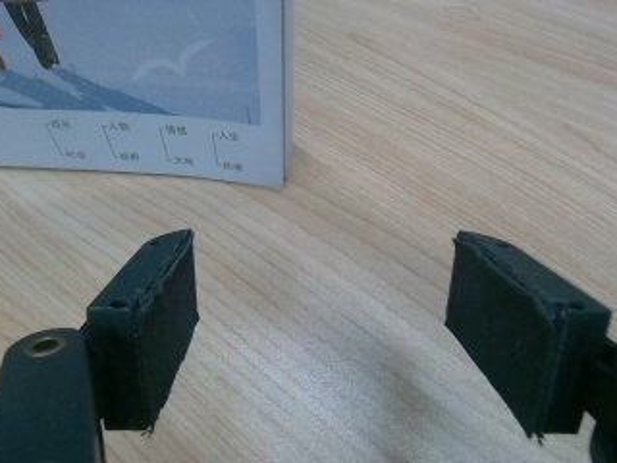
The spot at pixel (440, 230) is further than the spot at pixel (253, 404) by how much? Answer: ~3.5 cm
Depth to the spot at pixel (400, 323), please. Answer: ~14.2 cm
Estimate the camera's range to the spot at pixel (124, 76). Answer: ~14.3 cm
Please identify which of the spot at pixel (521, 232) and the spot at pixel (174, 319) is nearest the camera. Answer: the spot at pixel (174, 319)
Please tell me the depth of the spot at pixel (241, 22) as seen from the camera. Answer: ~12.7 cm
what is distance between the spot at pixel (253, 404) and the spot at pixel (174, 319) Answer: ~5.7 cm
